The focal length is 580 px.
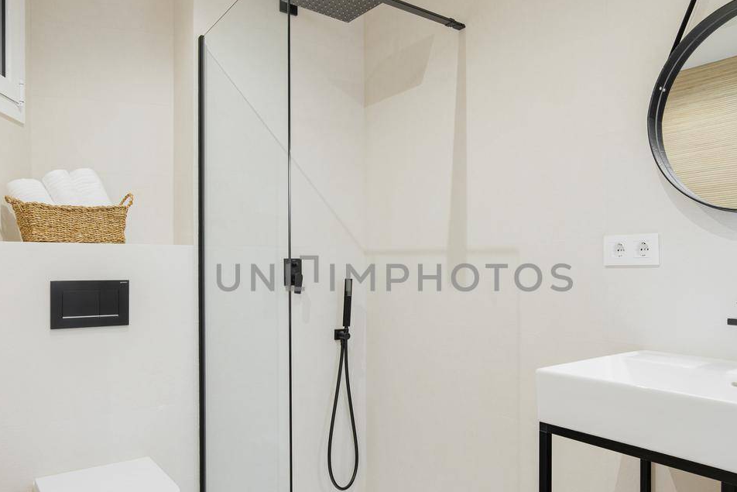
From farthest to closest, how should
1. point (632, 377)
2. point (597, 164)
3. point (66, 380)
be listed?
1. point (66, 380)
2. point (597, 164)
3. point (632, 377)

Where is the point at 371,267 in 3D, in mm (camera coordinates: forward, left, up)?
(2796, -20, -109)

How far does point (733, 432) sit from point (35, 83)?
268 centimetres

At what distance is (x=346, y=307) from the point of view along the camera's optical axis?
105 inches

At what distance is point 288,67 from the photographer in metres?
1.67

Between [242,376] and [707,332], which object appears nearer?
[707,332]

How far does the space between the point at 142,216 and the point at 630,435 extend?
2.16 m

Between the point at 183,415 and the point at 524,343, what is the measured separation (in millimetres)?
1379

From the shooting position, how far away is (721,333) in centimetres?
147

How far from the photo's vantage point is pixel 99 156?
2550 mm

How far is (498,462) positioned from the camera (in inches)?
83.2

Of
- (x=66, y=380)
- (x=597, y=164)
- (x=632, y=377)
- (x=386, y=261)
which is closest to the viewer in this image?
(x=632, y=377)

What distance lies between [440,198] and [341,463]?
1.35 m

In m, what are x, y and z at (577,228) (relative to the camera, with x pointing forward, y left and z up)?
(1.85, -0.68, 0.05)

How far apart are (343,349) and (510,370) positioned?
0.87 meters

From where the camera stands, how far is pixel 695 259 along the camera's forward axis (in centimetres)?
153

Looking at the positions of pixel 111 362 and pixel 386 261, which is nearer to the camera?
pixel 111 362

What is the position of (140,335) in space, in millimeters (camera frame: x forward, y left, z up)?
(2268, 879, -352)

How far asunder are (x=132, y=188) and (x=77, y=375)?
0.85 meters

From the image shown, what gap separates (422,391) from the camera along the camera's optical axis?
2476 mm

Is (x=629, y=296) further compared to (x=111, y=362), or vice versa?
(x=111, y=362)

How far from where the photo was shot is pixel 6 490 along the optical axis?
78.5 inches

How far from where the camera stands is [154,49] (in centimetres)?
266
